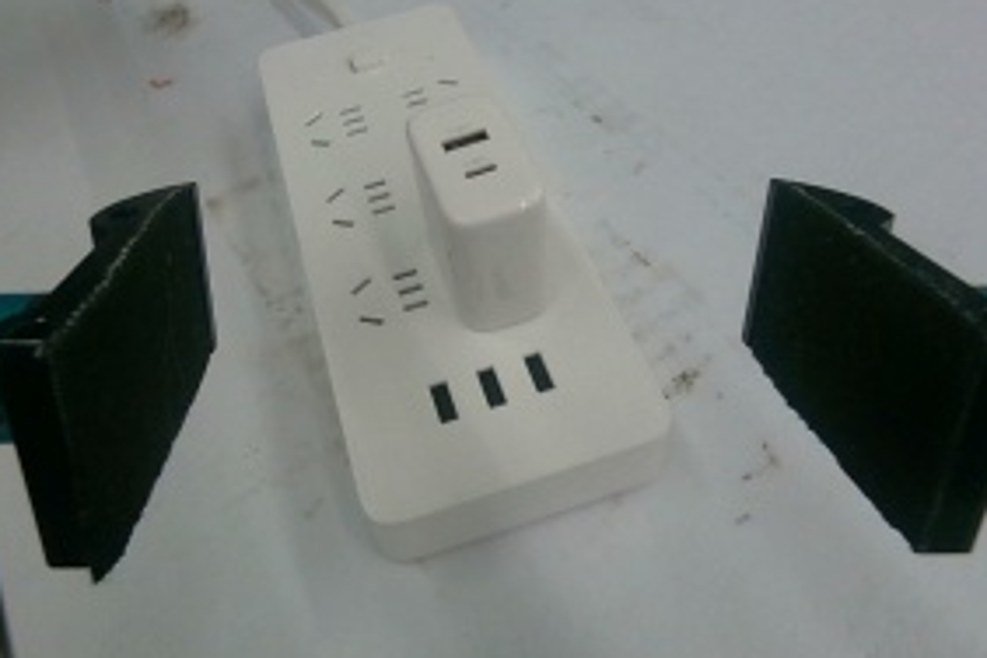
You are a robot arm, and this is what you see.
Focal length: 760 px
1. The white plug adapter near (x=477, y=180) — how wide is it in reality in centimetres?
3.1
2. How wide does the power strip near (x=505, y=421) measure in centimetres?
8.3
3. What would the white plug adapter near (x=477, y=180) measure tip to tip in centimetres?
6.7
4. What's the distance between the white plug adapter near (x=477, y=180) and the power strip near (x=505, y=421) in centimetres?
6.6
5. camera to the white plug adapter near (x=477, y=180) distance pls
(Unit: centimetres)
20.6
